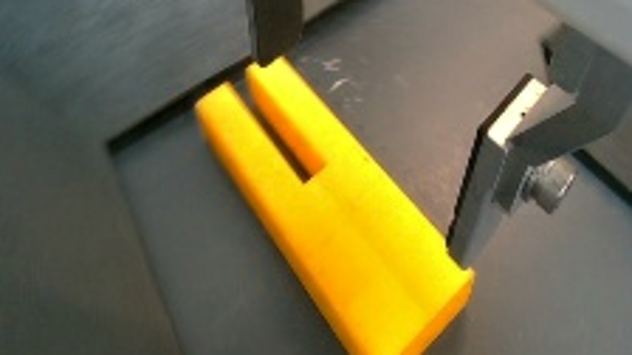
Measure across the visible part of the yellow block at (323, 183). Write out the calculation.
True size: about 14.8 cm
Edges: (249, 70), (429, 343)
Size in pixels = sqrt((429 - 249)^2 + (343 - 70)^2) = 327 px
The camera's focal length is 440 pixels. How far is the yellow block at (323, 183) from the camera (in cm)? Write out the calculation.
Distance from the camera = focal length * true size / size in pixels = 440 * 14.8 / 327 = 19.9 cm
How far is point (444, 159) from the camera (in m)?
0.236
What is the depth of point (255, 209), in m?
0.220
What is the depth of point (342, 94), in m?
0.265
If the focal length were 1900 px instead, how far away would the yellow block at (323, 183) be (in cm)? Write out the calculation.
Distance from the camera = focal length * true size / size in pixels = 1900 * 14.8 / 327 = 86.0 cm
